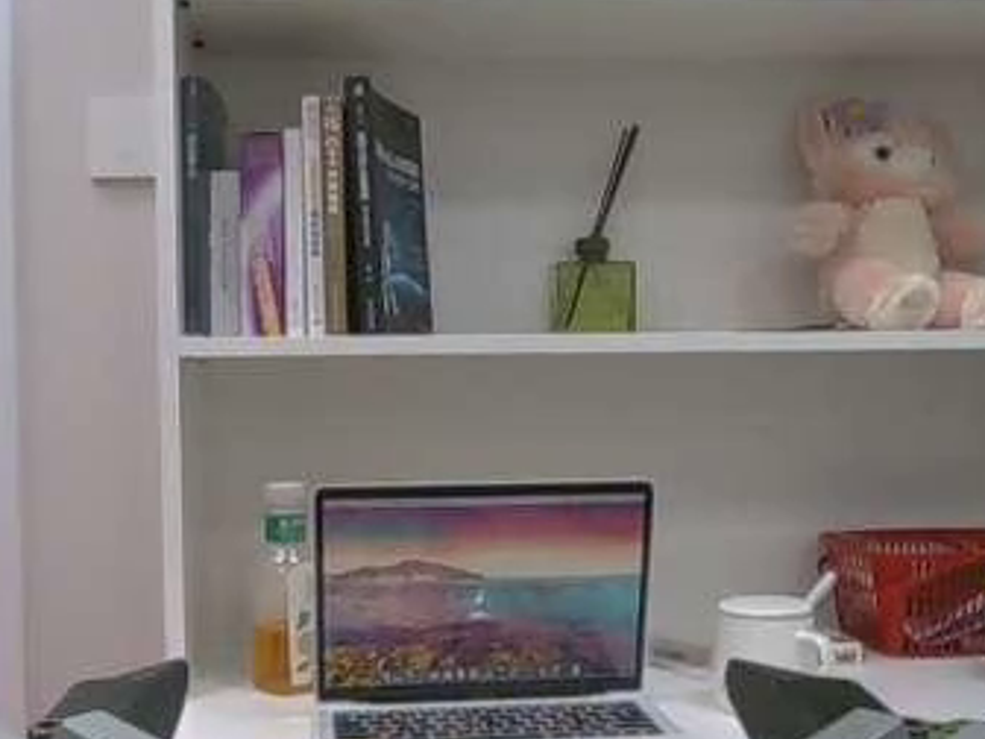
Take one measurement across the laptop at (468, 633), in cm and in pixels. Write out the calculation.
Physical size ~ 28.6 cm
Opposite edges: (318, 637), (643, 630)
Apparent size = sqrt((643 - 318)**2 + (637 - 630)**2) = 325 px
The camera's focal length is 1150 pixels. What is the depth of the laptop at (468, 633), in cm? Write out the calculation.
Depth = focal length * physical size / apparent size = 1150 * 28.6 / 325 = 101.2 cm
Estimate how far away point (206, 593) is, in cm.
127.3
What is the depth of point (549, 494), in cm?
97.7
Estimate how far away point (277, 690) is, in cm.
107.4
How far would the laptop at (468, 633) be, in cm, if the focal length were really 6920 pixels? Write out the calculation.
Depth = focal length * physical size / apparent size = 6920 * 28.6 / 325 = 609.0 cm
